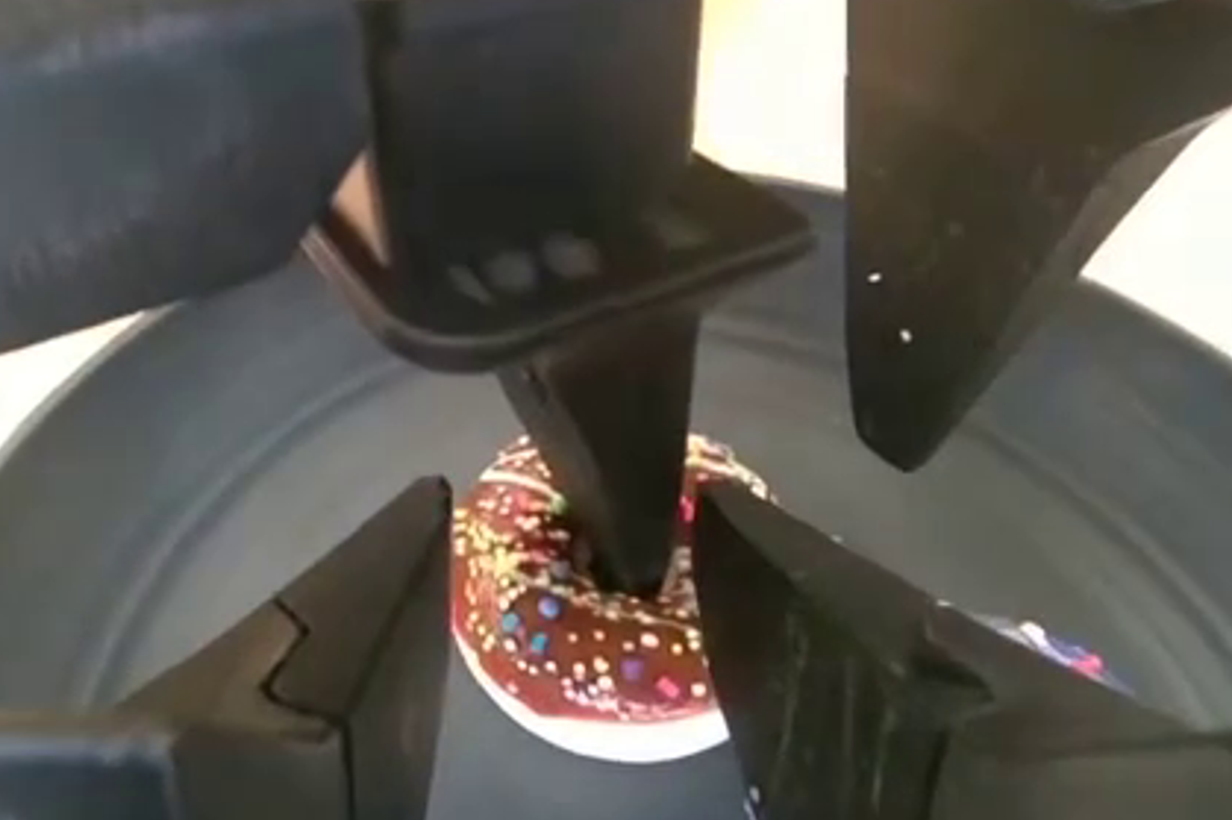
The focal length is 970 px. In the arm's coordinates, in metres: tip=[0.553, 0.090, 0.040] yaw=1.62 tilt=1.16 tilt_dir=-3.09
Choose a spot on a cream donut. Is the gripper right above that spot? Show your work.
Cream donut: pixel (580, 653)
Where the gripper would land: (571, 550)
Error right in the picture ≈ 0.003 m
Error up in the picture ≈ -0.003 m
Picture right, in the arm's axes = (cos(yaw), sin(yaw)) = (cos(1.62), sin(1.62)) = (-0.049, 0.999)
Picture up, in the arm's axes = (-sin(yaw), cos(yaw)) = (-0.999, -0.049)
Move = error right × picture right + error up × picture up = 0.003 × (-0.049, 0.999) + (-0.003) × (-0.999, -0.049) = (0.003, 0.003) m
Target = tip + move = (0.553, 0.090) + (0.003, 0.003) = (0.556, 0.093) m
Length of the move = √(0.003² + 0.003²) = 0.004 m
Lined up (within 0.02 m)? 0.004 < 0.02, so yes
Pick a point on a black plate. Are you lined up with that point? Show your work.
Black plate: pixel (1142, 509)
Where the gripper would land: (571, 550)
Error right in the picture ≈ 0.085 m
Error up in the picture ≈ 0.021 m
Picture right, in the arm's axes = (cos(yaw), sin(yaw)) = (cos(1.62), sin(1.62)) = (-0.049, 0.999)
Picture up, in the arm's axes = (-sin(yaw), cos(yaw)) = (-0.999, -0.049)
Move = error right × picture right + error up × picture up = 0.085 × (-0.049, 0.999) + 0.021 × (-0.999, -0.049) = (-0.025, 0.084) m
Target = tip + move = (0.553, 0.090) + (-0.025, 0.084) = (0.528, 0.174) m
Length of the move = √((-0.025)² + 0.084²) = 0.088 m
Lined up (within 0.02 m)? 0.088 ≥ 0.02, so no
